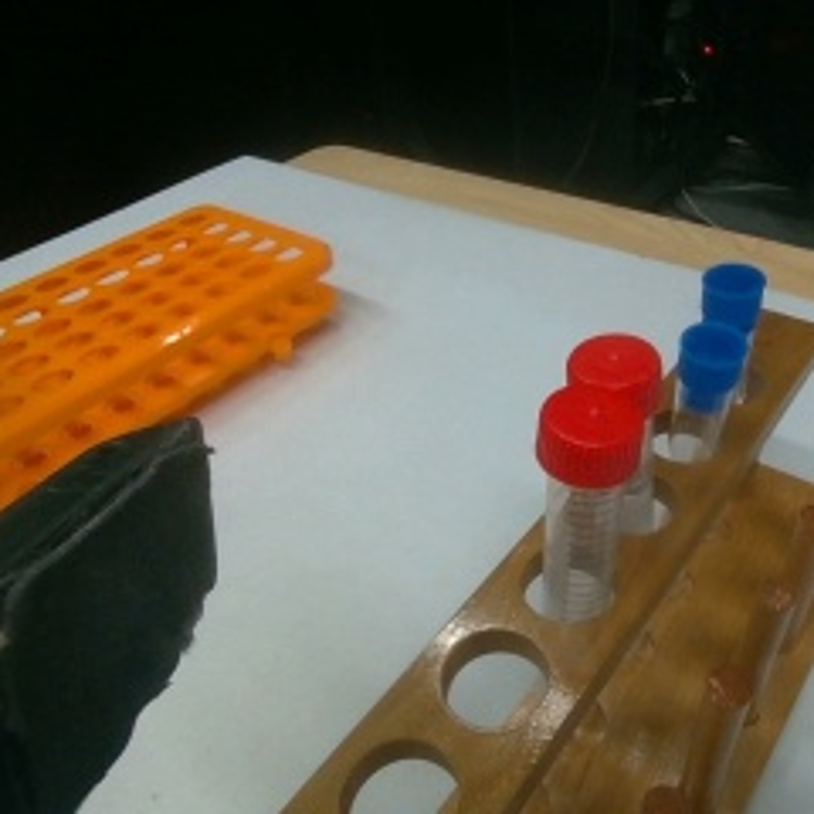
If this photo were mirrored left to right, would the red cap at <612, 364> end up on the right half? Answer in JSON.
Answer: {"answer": "no"}
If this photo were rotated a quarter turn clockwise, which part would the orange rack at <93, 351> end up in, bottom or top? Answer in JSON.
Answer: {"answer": "top"}
